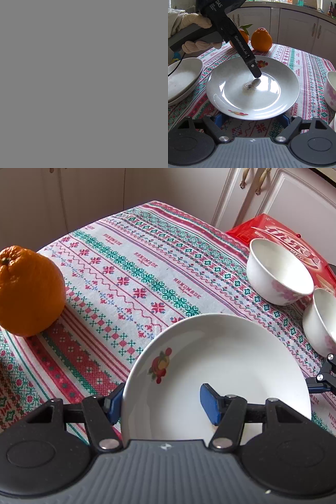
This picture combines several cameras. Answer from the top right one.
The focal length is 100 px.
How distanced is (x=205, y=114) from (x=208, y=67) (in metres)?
0.166

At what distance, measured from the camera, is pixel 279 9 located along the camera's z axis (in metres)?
0.672

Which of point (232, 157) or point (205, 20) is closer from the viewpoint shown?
point (232, 157)

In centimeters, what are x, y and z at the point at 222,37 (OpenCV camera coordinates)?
(-5.4, -8.7, 15.7)

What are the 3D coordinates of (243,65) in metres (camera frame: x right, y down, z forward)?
(-0.018, -0.040, 0.211)

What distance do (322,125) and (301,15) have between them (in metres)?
0.965

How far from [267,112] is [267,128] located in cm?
2.7

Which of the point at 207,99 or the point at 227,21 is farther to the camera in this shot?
the point at 207,99

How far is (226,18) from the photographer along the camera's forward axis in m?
0.128

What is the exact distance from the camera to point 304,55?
35.8cm

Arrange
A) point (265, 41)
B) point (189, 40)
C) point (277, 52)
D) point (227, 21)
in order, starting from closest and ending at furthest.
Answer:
point (227, 21) → point (189, 40) → point (265, 41) → point (277, 52)

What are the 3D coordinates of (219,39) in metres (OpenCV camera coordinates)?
(-0.065, -0.091, 0.171)

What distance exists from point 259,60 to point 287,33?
80.6cm

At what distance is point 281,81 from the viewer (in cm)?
18.8

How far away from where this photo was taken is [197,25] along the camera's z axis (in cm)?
14.1

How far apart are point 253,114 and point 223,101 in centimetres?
5.1

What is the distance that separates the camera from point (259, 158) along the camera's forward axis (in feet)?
0.127

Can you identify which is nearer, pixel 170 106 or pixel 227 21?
pixel 227 21

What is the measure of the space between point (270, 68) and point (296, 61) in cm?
16.1

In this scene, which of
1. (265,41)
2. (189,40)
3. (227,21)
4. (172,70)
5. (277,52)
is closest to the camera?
(227,21)

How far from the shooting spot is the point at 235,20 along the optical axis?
0.878m

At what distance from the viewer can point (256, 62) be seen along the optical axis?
22.9 centimetres

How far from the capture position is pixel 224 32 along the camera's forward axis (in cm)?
14.2
